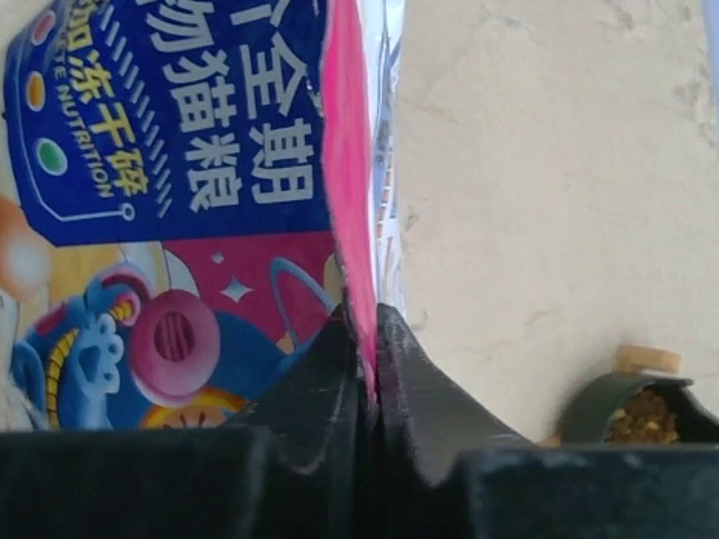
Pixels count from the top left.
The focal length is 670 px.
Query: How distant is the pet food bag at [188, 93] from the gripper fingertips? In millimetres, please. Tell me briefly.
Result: 81 mm away.
